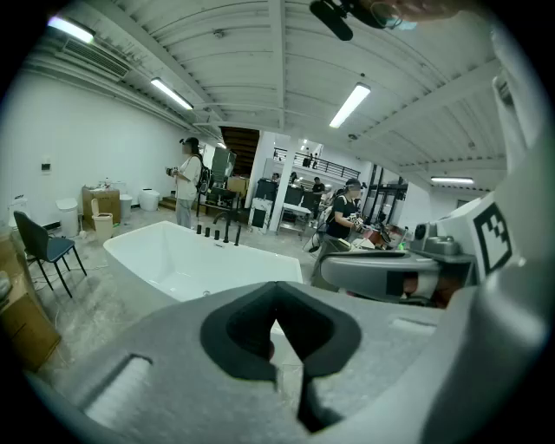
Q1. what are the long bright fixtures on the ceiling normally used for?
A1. Lighting the room

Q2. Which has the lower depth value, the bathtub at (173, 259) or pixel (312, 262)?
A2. The bathtub at (173, 259)

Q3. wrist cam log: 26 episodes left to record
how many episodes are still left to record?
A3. There are 26 episodes left to record.

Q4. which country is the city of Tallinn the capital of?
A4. Estonia

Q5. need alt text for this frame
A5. Fisheye view from a gripper of a white bathtub in a workshop-like room with people standing in the background.

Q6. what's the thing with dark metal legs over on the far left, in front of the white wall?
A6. It's a dark chair.

